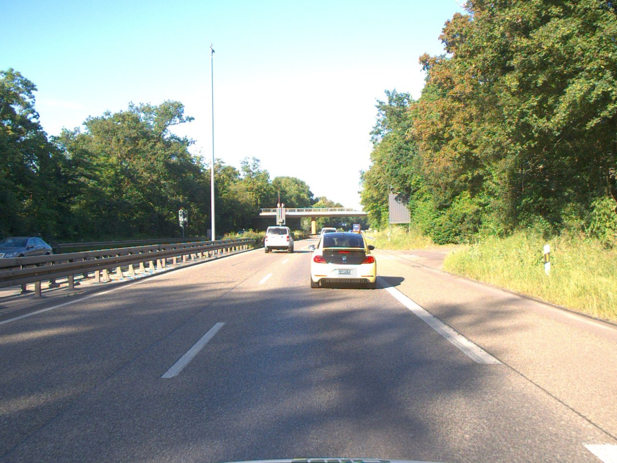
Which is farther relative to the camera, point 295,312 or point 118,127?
point 118,127

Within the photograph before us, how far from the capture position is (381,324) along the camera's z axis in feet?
34.7

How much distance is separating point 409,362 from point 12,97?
45758 mm

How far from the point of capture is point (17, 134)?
4878cm

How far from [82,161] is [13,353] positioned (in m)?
51.2

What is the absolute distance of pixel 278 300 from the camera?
14038 mm

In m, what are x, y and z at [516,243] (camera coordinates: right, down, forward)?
(8.30, 0.45, 24.79)

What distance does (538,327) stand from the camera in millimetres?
10369

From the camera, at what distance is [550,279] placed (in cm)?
1440

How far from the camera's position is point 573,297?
12575 mm

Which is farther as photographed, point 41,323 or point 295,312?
point 295,312

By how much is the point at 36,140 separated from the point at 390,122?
31.9 meters

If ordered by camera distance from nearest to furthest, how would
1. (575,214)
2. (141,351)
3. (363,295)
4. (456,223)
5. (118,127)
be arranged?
(141,351), (363,295), (575,214), (456,223), (118,127)

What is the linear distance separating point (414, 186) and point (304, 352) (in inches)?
1851

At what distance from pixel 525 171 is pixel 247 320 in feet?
66.3

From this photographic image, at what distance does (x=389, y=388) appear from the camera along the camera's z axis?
244 inches

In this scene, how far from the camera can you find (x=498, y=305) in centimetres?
1352

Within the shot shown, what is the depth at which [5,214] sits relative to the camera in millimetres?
43514

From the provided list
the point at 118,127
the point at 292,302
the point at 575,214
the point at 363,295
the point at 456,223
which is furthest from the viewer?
the point at 118,127

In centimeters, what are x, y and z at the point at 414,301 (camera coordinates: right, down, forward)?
(243, 151, 1424)

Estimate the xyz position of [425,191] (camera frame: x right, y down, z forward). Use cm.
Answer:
(947, -304, 5017)

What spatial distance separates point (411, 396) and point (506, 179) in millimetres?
24044

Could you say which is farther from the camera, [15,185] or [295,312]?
[15,185]
